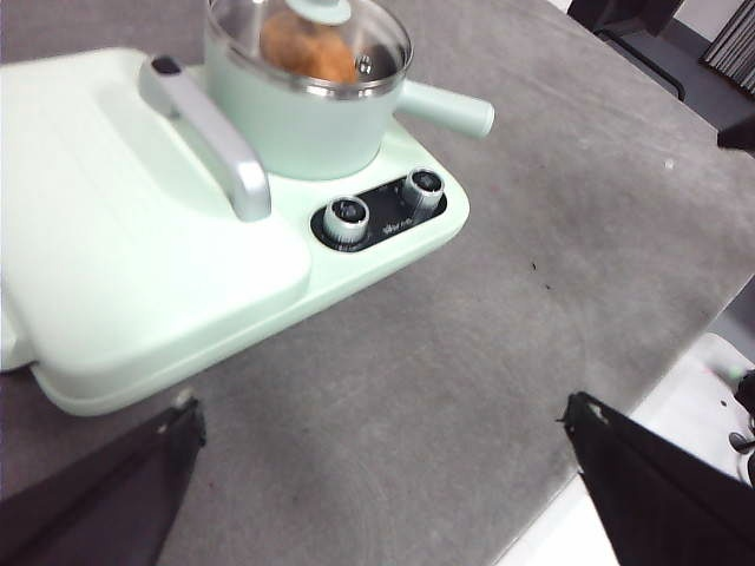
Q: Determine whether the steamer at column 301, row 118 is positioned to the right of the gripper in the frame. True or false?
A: False
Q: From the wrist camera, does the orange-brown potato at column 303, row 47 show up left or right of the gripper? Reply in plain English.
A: Pretty sure it's left.
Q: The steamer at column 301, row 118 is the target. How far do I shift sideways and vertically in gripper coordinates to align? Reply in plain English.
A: Move the gripper 6.1cm left and 4.8cm up.
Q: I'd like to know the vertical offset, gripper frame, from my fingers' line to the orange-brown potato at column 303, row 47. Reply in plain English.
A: 9.5cm up in the tool frame.
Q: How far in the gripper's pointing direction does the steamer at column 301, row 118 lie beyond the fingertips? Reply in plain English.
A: Approximately 29.1cm.
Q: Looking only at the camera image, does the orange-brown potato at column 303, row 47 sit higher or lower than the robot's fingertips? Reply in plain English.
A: The orange-brown potato at column 303, row 47 is higher in the camera image.
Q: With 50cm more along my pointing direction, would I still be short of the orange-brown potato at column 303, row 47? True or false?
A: False
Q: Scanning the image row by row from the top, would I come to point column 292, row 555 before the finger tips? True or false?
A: False.
